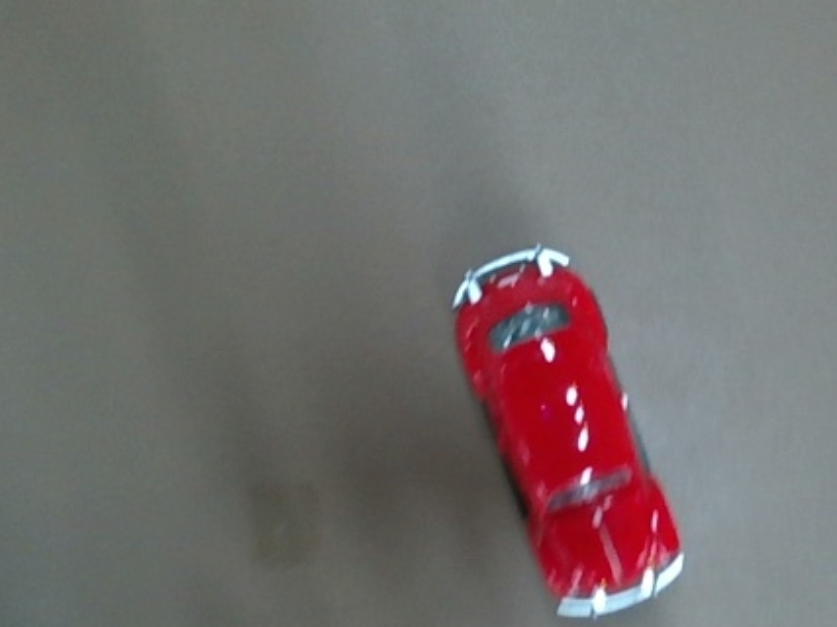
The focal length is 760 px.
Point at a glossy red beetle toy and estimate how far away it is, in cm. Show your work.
Position in the image: (532, 334)
Opposite edges: (503, 257), (630, 606)
Size in pixels = √((630 - 503)² + (606 - 257)²) = 371 px
Real size ≈ 12.0 cm
Distance from the camera = focal length · real size / size in pixels = 760 · 12.0 / 371 = 24.6 cm
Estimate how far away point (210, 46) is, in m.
0.247
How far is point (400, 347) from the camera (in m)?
0.252
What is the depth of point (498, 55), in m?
0.248
